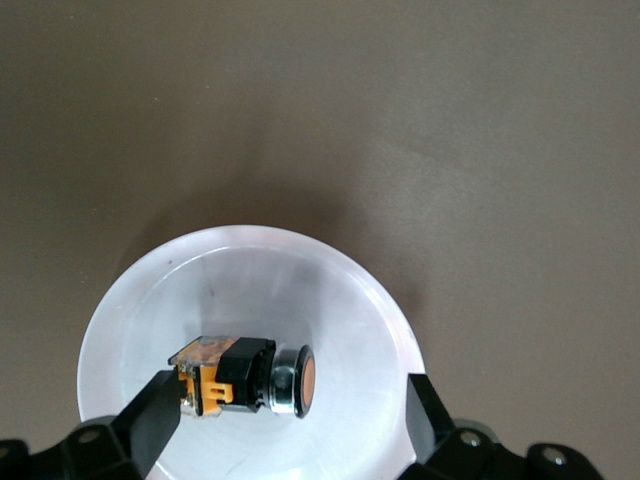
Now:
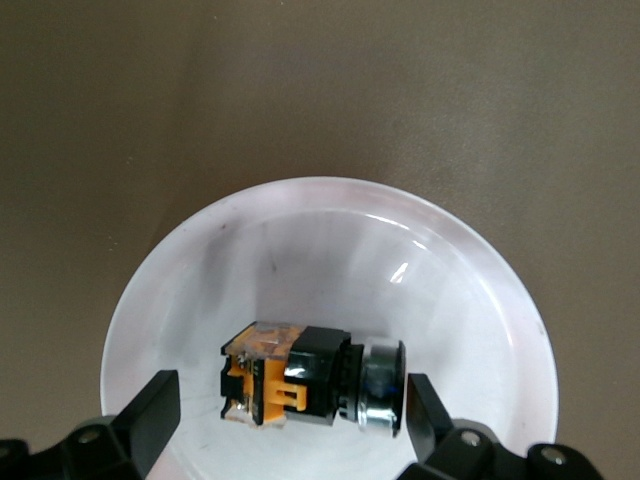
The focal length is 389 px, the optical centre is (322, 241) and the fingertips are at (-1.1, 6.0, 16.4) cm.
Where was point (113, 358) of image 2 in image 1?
[87, 367]
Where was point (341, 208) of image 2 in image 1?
[261, 245]
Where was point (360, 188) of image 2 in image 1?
[275, 232]
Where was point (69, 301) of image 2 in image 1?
[49, 323]
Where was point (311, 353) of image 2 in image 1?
[235, 359]
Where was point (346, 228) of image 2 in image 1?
[266, 260]
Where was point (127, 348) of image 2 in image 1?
[98, 359]
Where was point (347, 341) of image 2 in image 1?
[271, 347]
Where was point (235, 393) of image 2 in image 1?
[182, 393]
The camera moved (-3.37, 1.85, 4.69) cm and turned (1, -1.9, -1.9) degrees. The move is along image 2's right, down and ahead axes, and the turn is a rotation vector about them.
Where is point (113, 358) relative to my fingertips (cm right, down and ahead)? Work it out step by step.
Same point in image 1: (87, 367)
Lens distortion: small, but the shift is too small to rely on once the turn is undone
Estimated depth ~ 16.6 cm
Right of the camera = (x - centre x) * depth / focal length = (113 - 322) * 16.6 / 389 = -8.9 cm
Down from the camera = (y - centre y) * depth / focal length = (358 - 241) * 16.6 / 389 = 5.0 cm
Offset = (right, down, depth) - fingertips = (-8.9, 5.0, 16.6) - (-1.1, 6.0, 16.4) = (-7.8, -1.0, 0.2) cm
If I closed now, would that point be between the fingertips? no
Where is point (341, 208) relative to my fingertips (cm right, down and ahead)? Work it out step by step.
Same point in image 1: (261, 245)
Lens distortion: small
Without the rotation = (261, 245) rotated by (-1, 1.9, 1.9) degrees = (274, 250)
Disparity in x = 274 - 341 = -67 px
Pixels from centre = 274 - 322 = -48 px
Depth = (focal length * move right - pixels from centre * move ahead) / disparity = (389 * (-3.37) - (-48) * 4.69) / (-67) = (-1310.93 - (-225.12)) / (-67) = -1085.81 / (-67) = 16.2 cm
Right of the camera = (x - centre x) * depth / focal length = (341 - 322) * 16.2 / 389 = 0.8 cm
Down from the camera = (y - centre y) * depth / focal length = (208 - 241) * 16.2 / 389 = -1.4 cm
Offset = (right, down, depth) - fingertips = (0.8, -1.4, 16.2) - (-1.1, 6.0, 16.4) = (1.9, -7.4, -0.2) cm
If I closed now, would that point be between the fingertips? no
